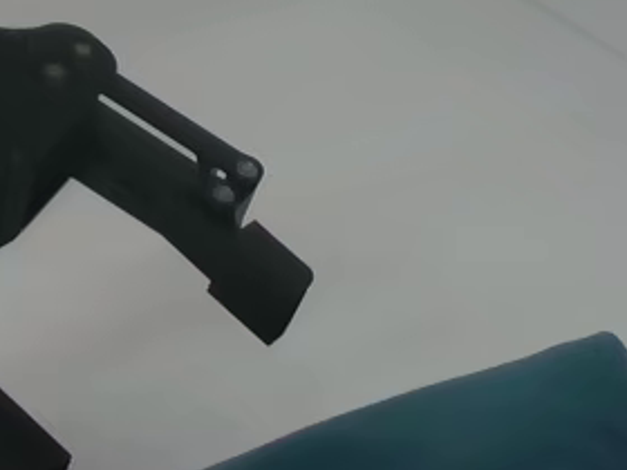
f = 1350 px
Estimate how far from the lens pixel x=498, y=283 is. Answer in cm. Answer: 45.9 centimetres.
Find the distance between pixel x=124, y=5 and the camera. Answer in cm. Answer: 65.8 centimetres.
How far is pixel x=498, y=283 to pixel x=581, y=309 in cm? Answer: 3.0 centimetres.
